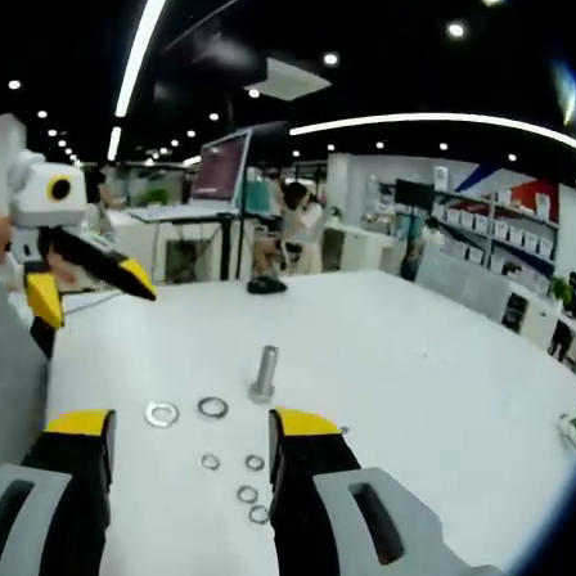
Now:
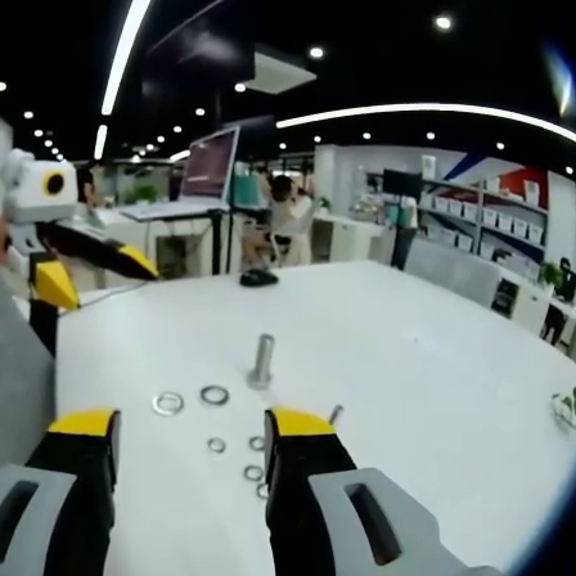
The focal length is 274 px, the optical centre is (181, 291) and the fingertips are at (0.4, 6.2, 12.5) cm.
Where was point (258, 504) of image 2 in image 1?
[250, 526]
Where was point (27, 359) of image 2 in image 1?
[22, 359]
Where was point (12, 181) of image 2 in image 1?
[19, 183]
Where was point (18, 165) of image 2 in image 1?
[26, 167]
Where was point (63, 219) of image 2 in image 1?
[68, 225]
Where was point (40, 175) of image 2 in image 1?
[45, 180]
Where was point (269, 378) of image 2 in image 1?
[271, 391]
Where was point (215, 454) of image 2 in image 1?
[209, 471]
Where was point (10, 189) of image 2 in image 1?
[16, 191]
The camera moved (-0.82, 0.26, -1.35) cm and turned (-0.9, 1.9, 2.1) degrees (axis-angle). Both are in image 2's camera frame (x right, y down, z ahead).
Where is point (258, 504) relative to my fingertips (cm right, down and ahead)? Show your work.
In image 1: (250, 526)
Lens distortion: too large to triangulate
Estimated depth: about 16.6 cm
Right of the camera: about 6.2 cm
Down from the camera: about 17.3 cm
Offset = (right, down, depth) - fingertips = (6.2, 17.3, 16.6) - (0.4, 6.2, 12.5) = (5.8, 11.1, 4.1) cm
If I closed now, would that point be between the fingertips? no
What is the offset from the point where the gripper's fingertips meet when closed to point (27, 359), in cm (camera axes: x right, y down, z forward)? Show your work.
In image 1: (22, 359)
Lens distortion: too large to triangulate
Estimated depth: about 30.2 cm
Right of the camera: about -19.6 cm
Down from the camera: about 8.7 cm
Offset = (right, down, depth) - fingertips = (-19.6, 8.7, 30.2) - (0.4, 6.2, 12.5) = (-20.0, 2.5, 17.7) cm
If I closed now, would that point be between the fingertips? no
